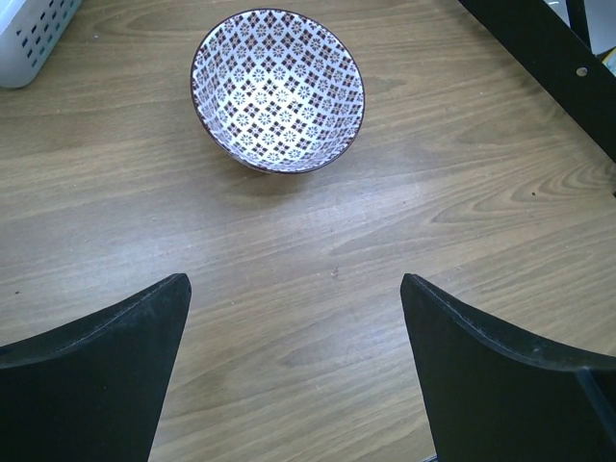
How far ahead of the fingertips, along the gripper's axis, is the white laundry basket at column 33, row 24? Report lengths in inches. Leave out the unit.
6.2
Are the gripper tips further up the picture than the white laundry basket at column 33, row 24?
no
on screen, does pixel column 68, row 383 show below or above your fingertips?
below
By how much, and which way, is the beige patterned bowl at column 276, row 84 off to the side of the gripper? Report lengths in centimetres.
2.0 left
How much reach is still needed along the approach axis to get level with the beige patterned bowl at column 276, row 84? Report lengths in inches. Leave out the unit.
7.9
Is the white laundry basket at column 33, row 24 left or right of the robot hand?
left
